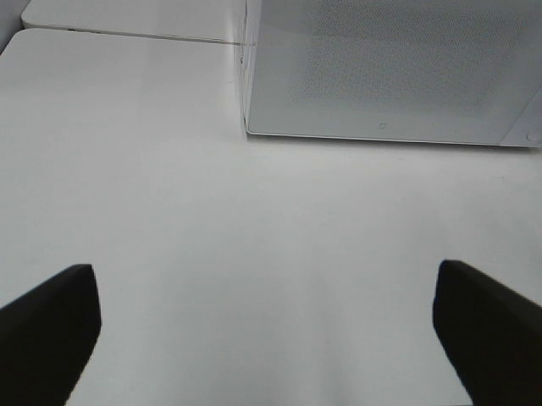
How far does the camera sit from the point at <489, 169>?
Approximately 22.2 in.
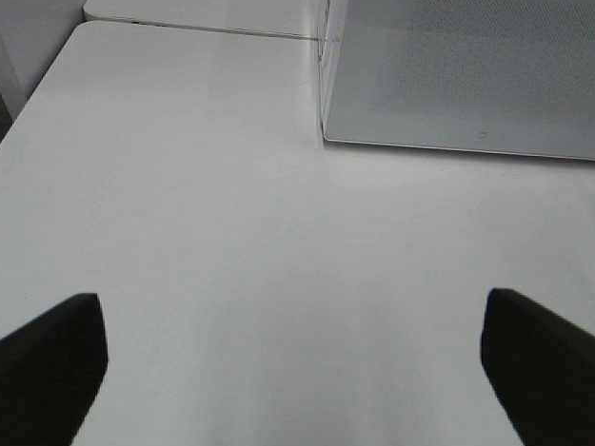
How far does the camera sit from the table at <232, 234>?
Approximately 17.8 in.
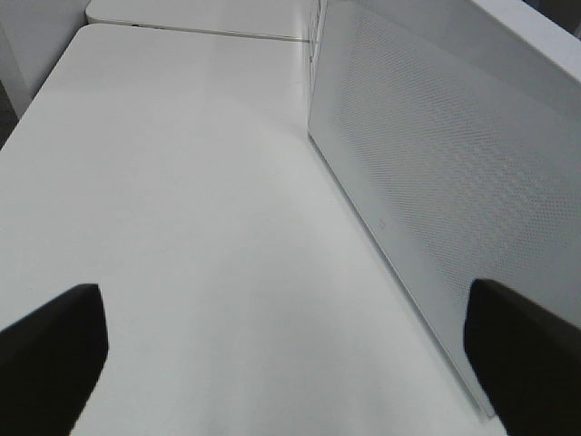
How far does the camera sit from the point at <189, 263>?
Approximately 16.5 in.
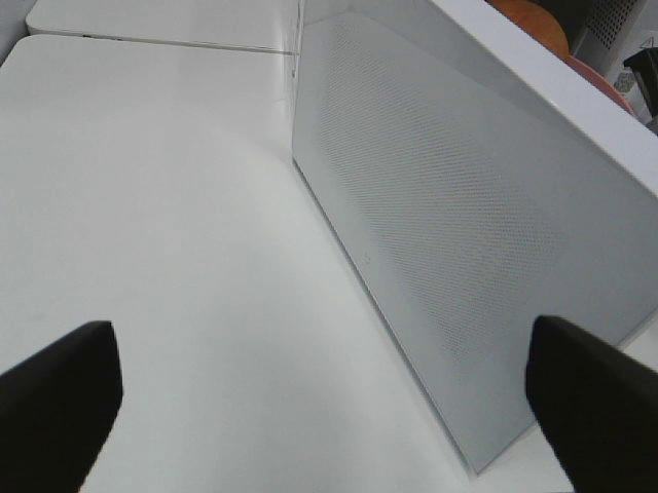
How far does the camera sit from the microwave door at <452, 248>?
Approximately 12.1 in.
